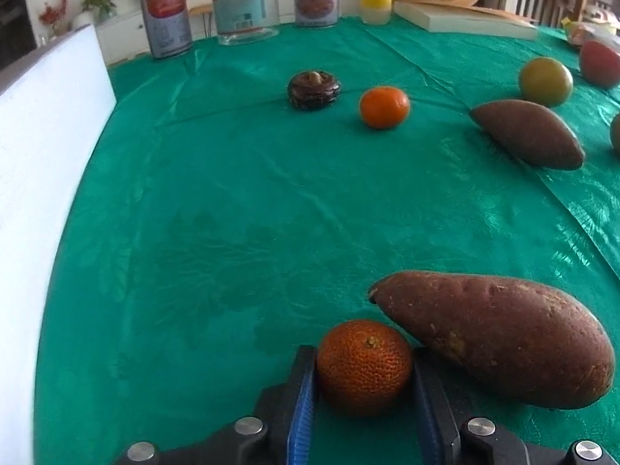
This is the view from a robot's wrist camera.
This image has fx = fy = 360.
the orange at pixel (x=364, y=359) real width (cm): 2.9
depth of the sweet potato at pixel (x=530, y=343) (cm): 10.2
